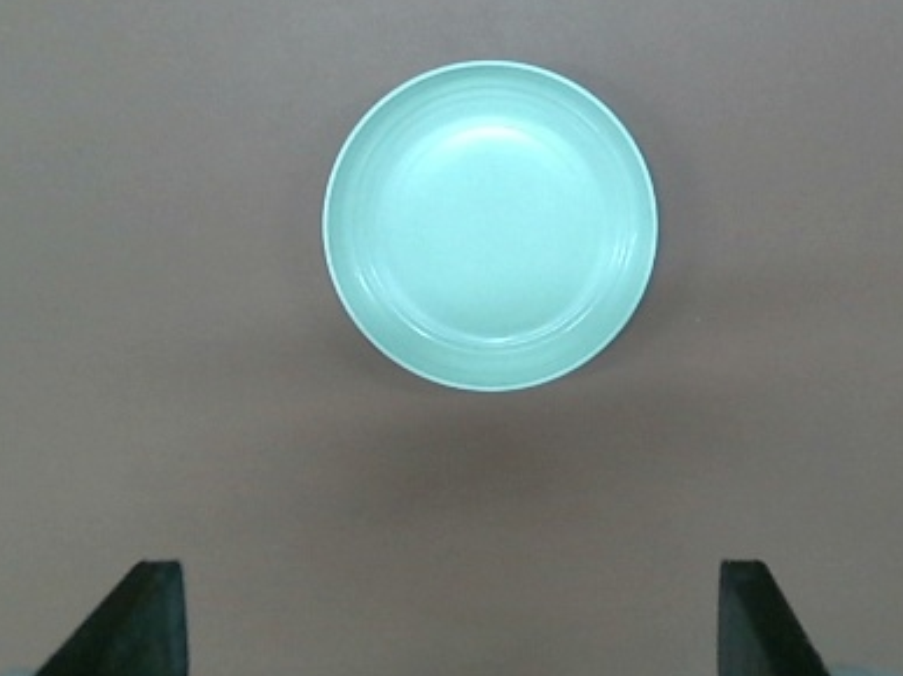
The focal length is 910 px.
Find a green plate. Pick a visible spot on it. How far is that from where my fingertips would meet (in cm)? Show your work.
Where the fingertips would meet: at (454, 580), depth ≈ 16.4 cm
Green plate: at (491, 227), depth ≈ 55.2 cm
Forward = object depth − fingertip depth = 55.2 − 16.4 = 38.8 cm
Right of the fingertips ≈ -0.2 cm
Down from the fingertips ≈ -6.9 cm
Distance = √(forward² + right² + down²) = √(38.8² + (-0.2)² + (-6.9)²) = 39.4 cm
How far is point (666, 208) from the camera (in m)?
0.557
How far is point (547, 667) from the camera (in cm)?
59.6
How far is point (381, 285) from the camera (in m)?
0.550
